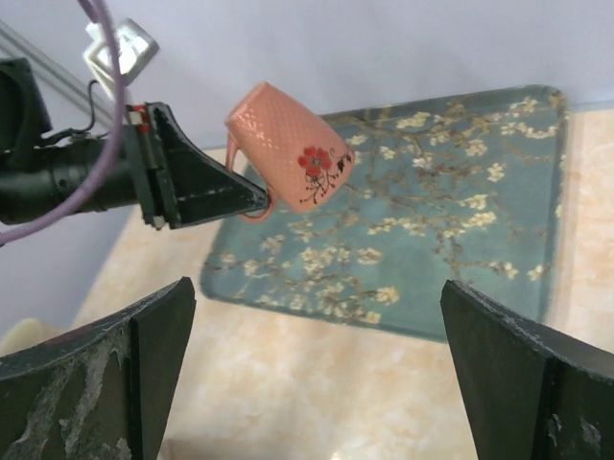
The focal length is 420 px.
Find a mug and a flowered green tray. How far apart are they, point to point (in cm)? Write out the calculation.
Mug: at (299, 155), depth ≈ 35.0 cm
Flowered green tray: at (443, 211), depth ≈ 46.1 cm
Difference in the image plane ≈ 15.7 cm
Depth difference = 46.1 - 35.0 = 11.1 cm
Total distance = √(difference in the image plane² + depth difference²) = √(15.7² + 11.1²) = 19.2 cm
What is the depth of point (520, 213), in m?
0.417
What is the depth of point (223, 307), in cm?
56.6
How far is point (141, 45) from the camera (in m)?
0.308
